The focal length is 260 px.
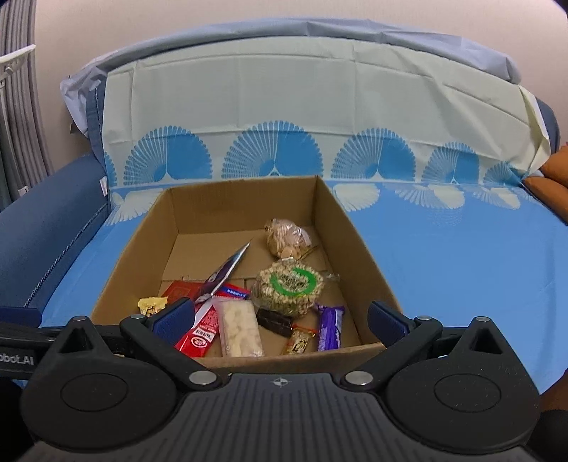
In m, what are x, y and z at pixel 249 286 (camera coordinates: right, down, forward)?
(-0.047, 0.071, 0.382)

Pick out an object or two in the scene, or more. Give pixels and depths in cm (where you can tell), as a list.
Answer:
- orange cushion [554,167]
- purple carton [227,272]: 36.3 cm
- brown cardboard box [341,220]: 34.9 cm
- purple bar [330,327]: 28.0 cm
- yellow packet [153,306]
- red packet [201,332]: 29.6 cm

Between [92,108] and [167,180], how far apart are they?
0.350 metres

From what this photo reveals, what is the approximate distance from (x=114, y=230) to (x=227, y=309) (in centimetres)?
45.8

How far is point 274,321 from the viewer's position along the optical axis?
0.997 feet

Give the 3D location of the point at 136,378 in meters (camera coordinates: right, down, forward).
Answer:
(-0.036, 0.034, 0.051)

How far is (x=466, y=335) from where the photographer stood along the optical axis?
0.068 meters

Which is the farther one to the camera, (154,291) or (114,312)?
(154,291)

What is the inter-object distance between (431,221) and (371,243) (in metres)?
0.199

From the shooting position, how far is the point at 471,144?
69.6 centimetres

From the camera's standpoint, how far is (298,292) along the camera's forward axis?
30.6cm

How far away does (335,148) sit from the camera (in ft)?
2.294

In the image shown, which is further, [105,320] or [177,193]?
[177,193]

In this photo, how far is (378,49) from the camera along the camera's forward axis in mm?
595

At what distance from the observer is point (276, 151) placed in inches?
27.21

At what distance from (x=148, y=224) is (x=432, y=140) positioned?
0.802 metres

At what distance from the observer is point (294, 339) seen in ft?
0.920

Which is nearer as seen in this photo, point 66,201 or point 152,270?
point 152,270
